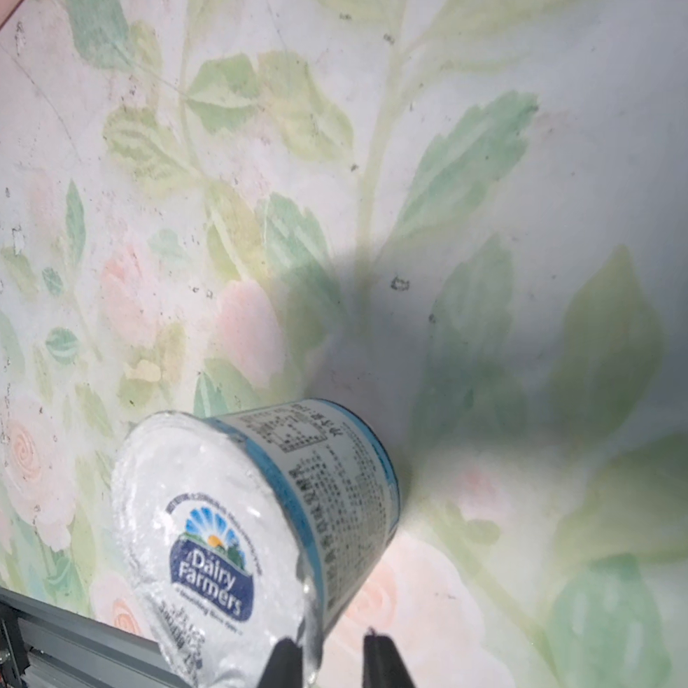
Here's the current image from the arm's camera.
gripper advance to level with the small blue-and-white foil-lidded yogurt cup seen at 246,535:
1.8 cm
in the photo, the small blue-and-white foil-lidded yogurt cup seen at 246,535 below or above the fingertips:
above
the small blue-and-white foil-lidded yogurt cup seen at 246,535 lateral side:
left
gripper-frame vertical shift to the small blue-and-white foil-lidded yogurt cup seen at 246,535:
up: 1.3 cm
